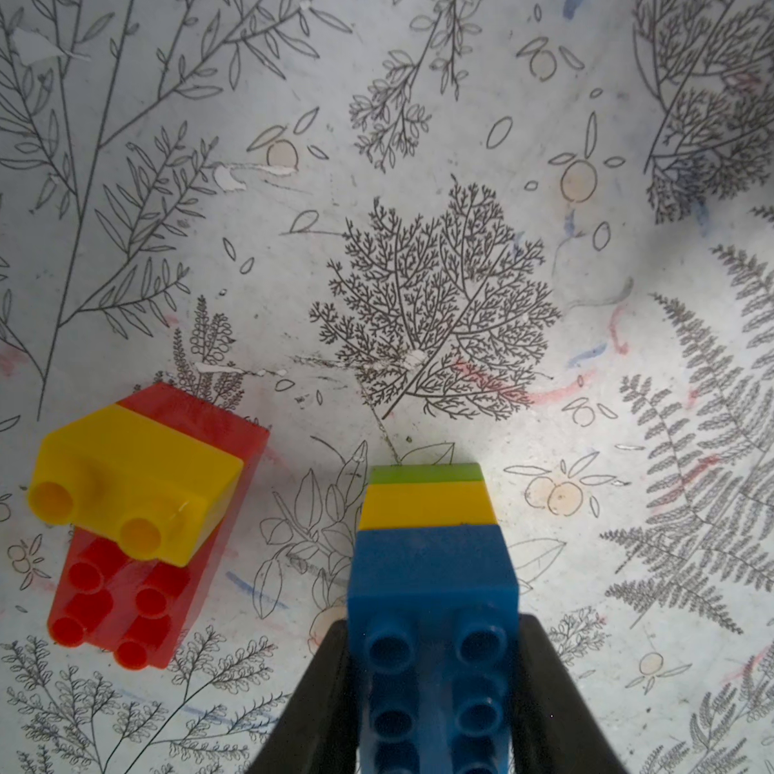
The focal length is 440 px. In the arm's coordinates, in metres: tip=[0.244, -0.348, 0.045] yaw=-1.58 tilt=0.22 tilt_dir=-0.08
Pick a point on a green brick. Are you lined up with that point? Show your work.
Green brick: pixel (384, 474)
Spot straight below the gripper: (429, 636)
Offset right in the picture ~ -0.012 m
Offset up in the picture ~ 0.021 m
Picture right, in the arm's axes = (cos(yaw), sin(yaw)) = (cos(-1.58), sin(-1.58)) = (-0.009, -1.000)
Picture up, in the arm's axes = (-sin(yaw), cos(yaw)) = (1.000, -0.009)
Move = offset right * picture right + offset up * picture up = -0.012 * (-0.009, -1.000) + 0.021 * (1.000, -0.009) = (0.021, 0.012) m
Target = tip + move = (0.244, -0.348) + (0.021, 0.012) = (0.265, -0.336) m
Distance to move = sqrt(0.021**2 + 0.012**2) = 0.024 m
Lined up (within 0.02 m)? 0.024 >= 0.02, so no
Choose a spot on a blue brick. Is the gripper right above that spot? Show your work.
Blue brick: pixel (431, 587)
Spot straight below the gripper: (429, 636)
Offset right in the picture ~ 0.000 m
Offset up in the picture ~ 0.020 m
Picture right, in the arm's axes = (cos(yaw), sin(yaw)) = (cos(-1.58), sin(-1.58)) = (-0.009, -1.000)
Picture up, in the arm's axes = (-sin(yaw), cos(yaw)) = (1.000, -0.009)
Move = offset right * picture right + offset up * picture up = 0.000 * (-0.009, -1.000) + 0.020 * (1.000, -0.009) = (0.020, 0.000) m
Target = tip + move = (0.244, -0.348) + (0.020, 0.000) = (0.264, -0.348) m
Distance to move = sqrt(0.020**2 + 0.000**2) = 0.02000 m
Lined up (within 0.02 m)? 0.02000 >= 0.02, so no
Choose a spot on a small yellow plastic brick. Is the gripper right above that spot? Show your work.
Small yellow plastic brick: pixel (130, 479)
Spot straight below the gripper: (429, 636)
Offset right in the picture ~ -0.056 m
Offset up in the picture ~ 0.036 m
Picture right, in the arm's axes = (cos(yaw), sin(yaw)) = (cos(-1.58), sin(-1.58)) = (-0.009, -1.000)
Picture up, in the arm's axes = (-sin(yaw), cos(yaw)) = (1.000, -0.009)
Move = offset right * picture right + offset up * picture up = -0.056 * (-0.009, -1.000) + 0.036 * (1.000, -0.009) = (0.037, 0.056) m
Target = tip + move = (0.244, -0.348) + (0.037, 0.056) = (0.281, -0.292) m
Distance to move = sqrt(0.037**2 + 0.056**2) = 0.067 m
Lined up (within 0.02 m)? 0.067 >= 0.02, so no
